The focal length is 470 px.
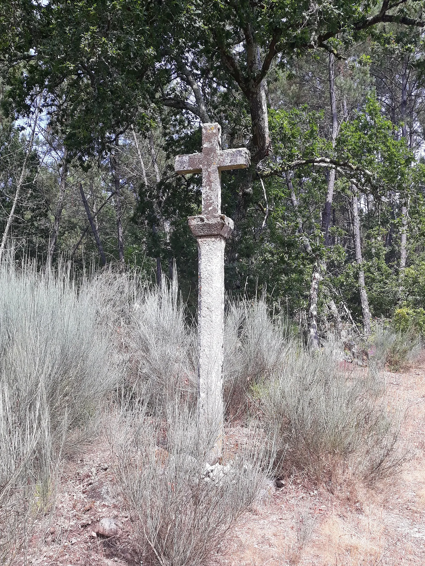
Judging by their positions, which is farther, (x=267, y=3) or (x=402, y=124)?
(x=402, y=124)

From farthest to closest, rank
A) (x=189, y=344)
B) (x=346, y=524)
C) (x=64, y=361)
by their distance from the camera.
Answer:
(x=189, y=344), (x=64, y=361), (x=346, y=524)

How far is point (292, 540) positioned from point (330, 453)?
3.17ft

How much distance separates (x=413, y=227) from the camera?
9.38m

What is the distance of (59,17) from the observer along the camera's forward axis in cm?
680

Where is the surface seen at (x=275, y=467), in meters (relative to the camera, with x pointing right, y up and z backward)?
(0.49, -1.43, -3.52)

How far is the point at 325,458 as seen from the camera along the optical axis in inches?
142

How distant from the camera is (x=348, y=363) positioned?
587cm

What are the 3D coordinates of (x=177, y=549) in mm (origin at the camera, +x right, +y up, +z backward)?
(-171, -1309, -2242)

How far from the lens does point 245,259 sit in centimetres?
979

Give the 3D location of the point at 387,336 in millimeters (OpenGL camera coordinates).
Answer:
(3286, -1002, -8619)

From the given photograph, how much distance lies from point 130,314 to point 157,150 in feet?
47.5

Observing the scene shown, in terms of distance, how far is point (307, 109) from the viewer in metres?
10.2

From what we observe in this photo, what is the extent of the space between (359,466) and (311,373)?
105cm

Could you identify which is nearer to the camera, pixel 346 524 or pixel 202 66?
pixel 346 524

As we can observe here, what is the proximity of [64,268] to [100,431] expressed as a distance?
7.36 ft

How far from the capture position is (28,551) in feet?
6.55

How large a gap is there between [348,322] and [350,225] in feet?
49.4

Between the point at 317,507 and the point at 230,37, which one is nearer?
the point at 317,507

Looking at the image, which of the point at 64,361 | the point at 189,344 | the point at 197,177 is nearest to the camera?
the point at 64,361

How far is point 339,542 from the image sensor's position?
9.12 feet

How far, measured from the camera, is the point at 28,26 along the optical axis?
707 centimetres

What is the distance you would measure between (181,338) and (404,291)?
10882mm
